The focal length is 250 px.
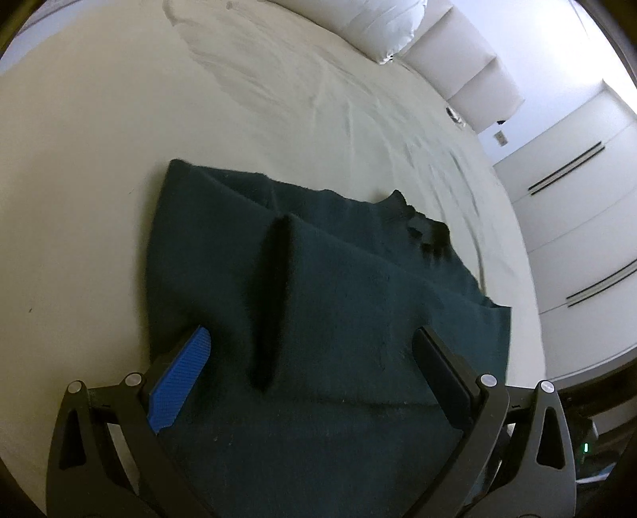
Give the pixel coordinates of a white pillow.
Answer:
(374, 24)

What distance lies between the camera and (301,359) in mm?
122

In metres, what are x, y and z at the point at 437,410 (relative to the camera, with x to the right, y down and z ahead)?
(0.116, 0.141, 0.173)

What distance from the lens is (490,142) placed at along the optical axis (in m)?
1.522

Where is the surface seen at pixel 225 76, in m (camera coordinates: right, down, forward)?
(-0.089, -0.186, 0.193)

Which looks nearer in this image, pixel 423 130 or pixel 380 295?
pixel 380 295

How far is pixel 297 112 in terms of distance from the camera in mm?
230

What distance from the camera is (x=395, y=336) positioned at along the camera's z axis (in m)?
0.164

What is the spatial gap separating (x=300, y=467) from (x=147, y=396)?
0.103 m

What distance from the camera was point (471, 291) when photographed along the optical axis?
0.912 feet

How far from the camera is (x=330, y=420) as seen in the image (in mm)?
125

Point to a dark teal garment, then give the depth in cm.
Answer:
(339, 302), 14.5 cm

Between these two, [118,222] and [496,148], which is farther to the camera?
[496,148]

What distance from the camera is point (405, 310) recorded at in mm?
178

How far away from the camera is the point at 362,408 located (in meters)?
0.139

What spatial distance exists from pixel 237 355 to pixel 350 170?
200 mm

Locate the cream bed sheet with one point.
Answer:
[99, 159]

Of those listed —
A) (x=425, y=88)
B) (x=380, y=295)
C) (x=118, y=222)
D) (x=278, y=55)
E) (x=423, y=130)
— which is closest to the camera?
(x=118, y=222)

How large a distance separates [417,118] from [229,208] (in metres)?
0.594

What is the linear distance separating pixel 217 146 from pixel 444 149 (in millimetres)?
597
